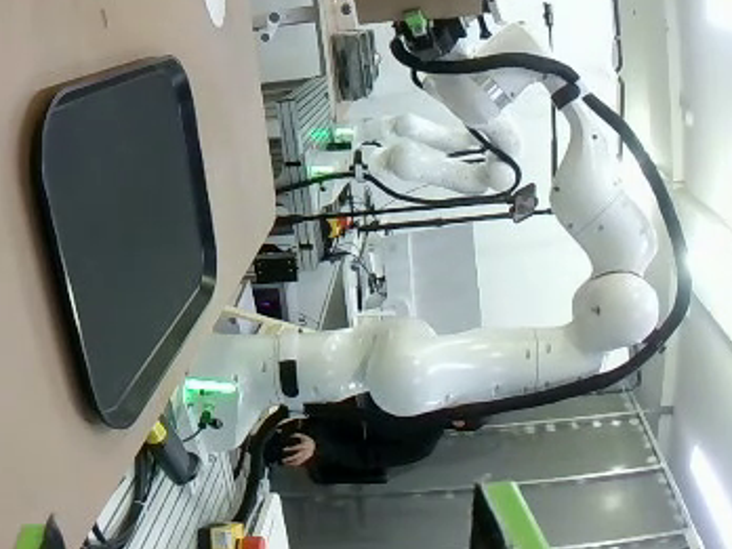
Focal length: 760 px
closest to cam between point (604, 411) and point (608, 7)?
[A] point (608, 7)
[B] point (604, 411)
[A]
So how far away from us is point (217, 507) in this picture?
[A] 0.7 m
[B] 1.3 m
[B]
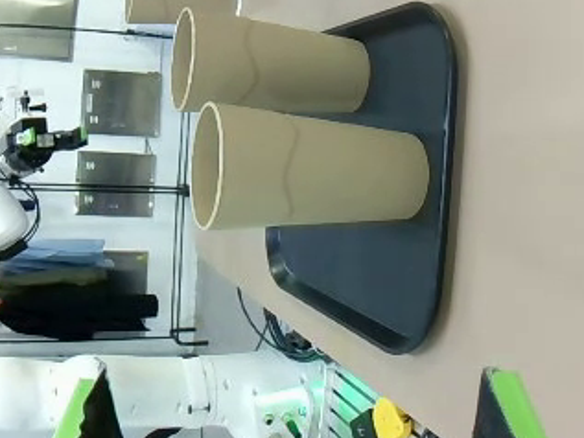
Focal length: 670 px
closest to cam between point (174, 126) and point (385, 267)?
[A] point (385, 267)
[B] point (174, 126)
[A]
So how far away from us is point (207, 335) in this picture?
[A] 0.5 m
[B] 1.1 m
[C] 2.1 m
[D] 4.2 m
[D]
